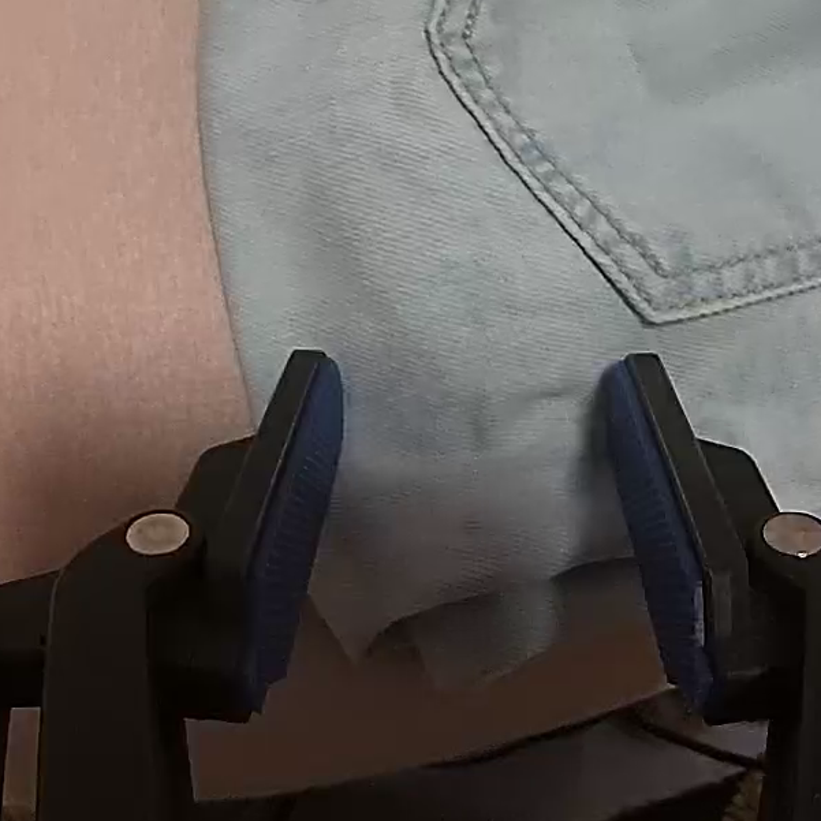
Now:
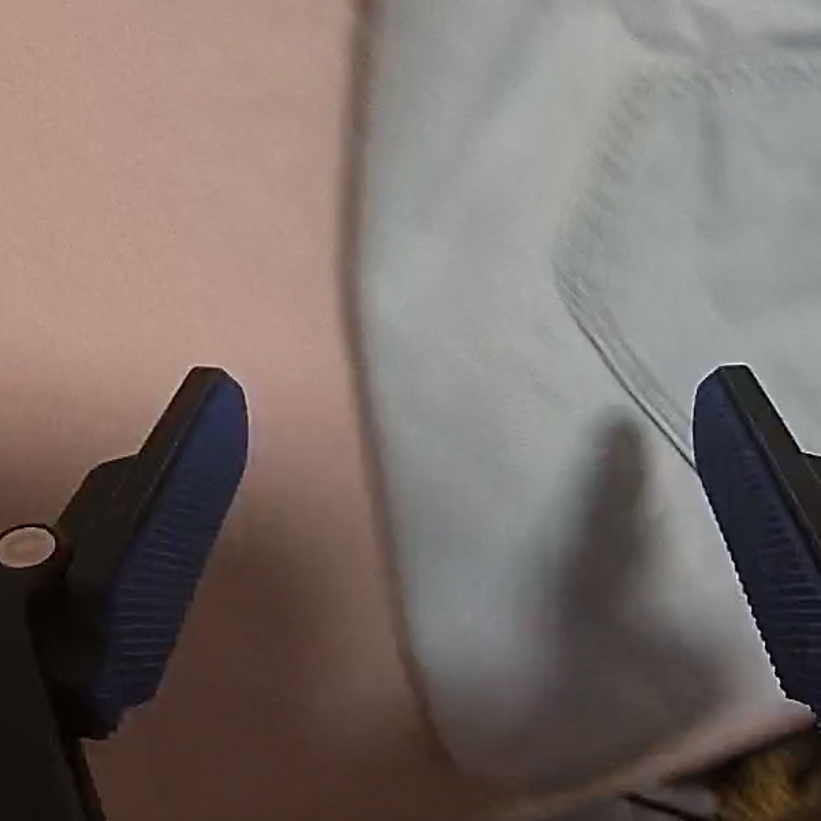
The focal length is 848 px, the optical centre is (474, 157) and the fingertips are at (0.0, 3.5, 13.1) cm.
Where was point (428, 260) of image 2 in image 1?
[271, 32]
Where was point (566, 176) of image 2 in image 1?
out of view
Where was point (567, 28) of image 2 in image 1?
out of view
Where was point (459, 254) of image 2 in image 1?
[307, 23]
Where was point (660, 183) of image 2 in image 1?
out of view
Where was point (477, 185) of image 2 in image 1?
out of view
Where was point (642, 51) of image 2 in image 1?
out of view
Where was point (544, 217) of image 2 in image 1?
out of view
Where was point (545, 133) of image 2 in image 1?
out of view
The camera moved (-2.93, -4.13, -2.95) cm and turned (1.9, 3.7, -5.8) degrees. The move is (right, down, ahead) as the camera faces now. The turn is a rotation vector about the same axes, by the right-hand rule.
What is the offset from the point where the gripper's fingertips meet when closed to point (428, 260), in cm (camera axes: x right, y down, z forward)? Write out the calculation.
Same point in image 1: (271, 32)
Lens distortion: small
With the camera's turn undone = (271, 32) rotated by (-1.9, -3.7, 5.8) degrees = (226, 36)
Shift in y = 36 − 260 = -224 px
Pixels from centre = 36 − 157 = -121 px
Depth = (focal length × move down − pixels from centre × move ahead) ÷ shift = (848 × (-4.13) − (-121) × (-2.95)) ÷ (-224) = (-3502.24 − 356.95) ÷ (-224) = -3859.19 ÷ (-224) = 17.2 cm
Right of the camera = (x − centre x) × depth ÷ focal length = (428 − 474) × 17.2 ÷ 848 = -0.9 cm
Down from the camera = (y − centre y) × depth ÷ focal length = (260 − 157) × 17.2 ÷ 848 = 2.1 cm
Offset = (right, down, depth) − fingertips = (-0.9, 2.1, 17.2) − (0.0, 3.5, 13.1) = (-0.9, -1.4, 4.1) cm
Is that point where the fingertips would close? no
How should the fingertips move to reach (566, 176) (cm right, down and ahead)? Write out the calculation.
Same point in image 1: out of view, so can't triangulate
Estimated depth ≈ 18.0 cm
Right of the camera = (x − centre x) × depth ÷ focal length = (566 − 474) × 18.0 ÷ 848 = 2.0 cm
Down from the camera = (y − centre y) × depth ÷ focal length = (176 − 157) × 18.0 ÷ 848 = 0.4 cm
Offset = (right, down, depth) − fingertips = (2.0, 0.4, 18.0) − (0.0, 3.5, 13.1) = (2.0, -3.1, 4.9) cm
Is that point where the fingertips would close? no
